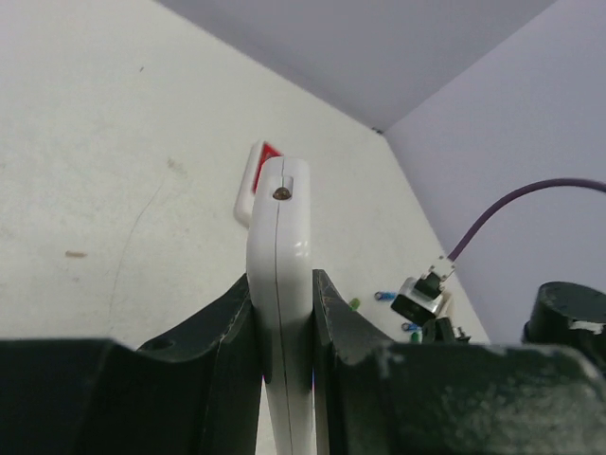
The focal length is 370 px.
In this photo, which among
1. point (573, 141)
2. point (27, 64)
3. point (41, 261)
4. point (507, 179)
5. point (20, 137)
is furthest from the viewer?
point (507, 179)

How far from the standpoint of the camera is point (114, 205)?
0.886 feet

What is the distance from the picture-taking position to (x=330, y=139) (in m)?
0.64

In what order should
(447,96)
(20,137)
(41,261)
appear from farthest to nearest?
(447,96), (20,137), (41,261)

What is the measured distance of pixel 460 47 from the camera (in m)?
0.75

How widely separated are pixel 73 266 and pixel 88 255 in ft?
0.04

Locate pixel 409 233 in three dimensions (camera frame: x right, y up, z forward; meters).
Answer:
(0.201, -0.003, 0.690)

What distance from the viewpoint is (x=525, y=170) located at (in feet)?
2.39

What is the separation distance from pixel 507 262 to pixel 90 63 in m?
0.75

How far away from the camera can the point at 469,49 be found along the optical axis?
76.5 cm

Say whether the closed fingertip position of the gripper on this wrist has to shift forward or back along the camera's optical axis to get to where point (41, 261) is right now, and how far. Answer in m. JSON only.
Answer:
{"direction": "forward", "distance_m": 0.066}

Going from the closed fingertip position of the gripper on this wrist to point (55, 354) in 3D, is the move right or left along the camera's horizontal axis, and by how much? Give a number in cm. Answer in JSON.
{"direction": "left", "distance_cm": 1.7}

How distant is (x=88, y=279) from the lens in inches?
9.06

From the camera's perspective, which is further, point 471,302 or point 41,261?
point 471,302

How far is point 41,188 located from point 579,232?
0.79m

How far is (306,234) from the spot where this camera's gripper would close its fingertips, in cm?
5.7

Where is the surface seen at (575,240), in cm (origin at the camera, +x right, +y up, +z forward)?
(49.5, -1.5, 66.5)

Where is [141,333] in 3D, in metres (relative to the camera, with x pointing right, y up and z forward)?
(-0.102, -0.065, 0.237)

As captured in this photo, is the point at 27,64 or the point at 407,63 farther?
the point at 407,63

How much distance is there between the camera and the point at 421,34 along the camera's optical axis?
0.69 m

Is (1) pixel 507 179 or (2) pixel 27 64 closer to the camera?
(2) pixel 27 64

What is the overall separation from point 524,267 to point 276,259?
2.510 ft

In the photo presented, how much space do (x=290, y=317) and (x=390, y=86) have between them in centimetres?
80.2

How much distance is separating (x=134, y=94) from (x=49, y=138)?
10.8cm

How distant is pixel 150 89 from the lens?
0.36 metres

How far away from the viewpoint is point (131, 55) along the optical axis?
369mm

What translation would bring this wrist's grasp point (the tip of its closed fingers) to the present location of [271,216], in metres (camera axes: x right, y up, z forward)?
(-0.003, 0.021, -0.052)
